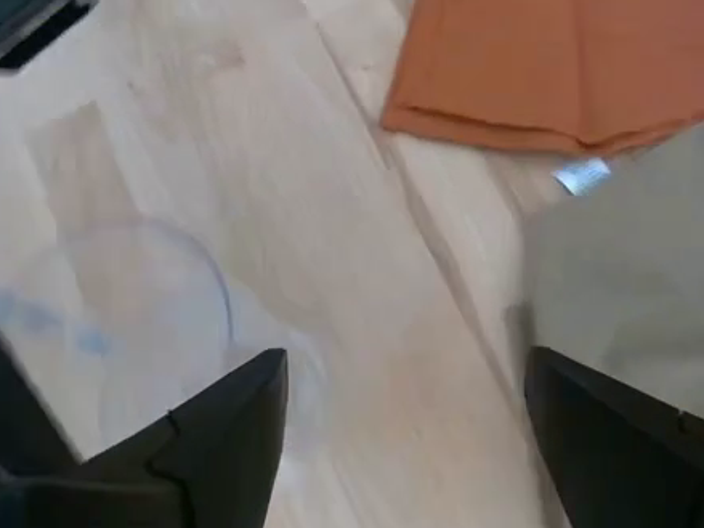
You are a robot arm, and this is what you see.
### the white tag relative to the jaws, all three axes please
Shift 0.105 m to the right, 0.016 m up and 0.181 m forward.

### Left or right: which way must the jaws travel to line up with the tan cloth @ (x=570, y=71)?
Right.

### how far forward along the tool axis is the tan cloth @ (x=570, y=71) relative to the finger tips
Roughly 0.199 m ahead of the tips.

### What vertical correction in the tool frame aligns the tool tip with the tan cloth @ (x=570, y=71)?
0.068 m up relative to the gripper axis.

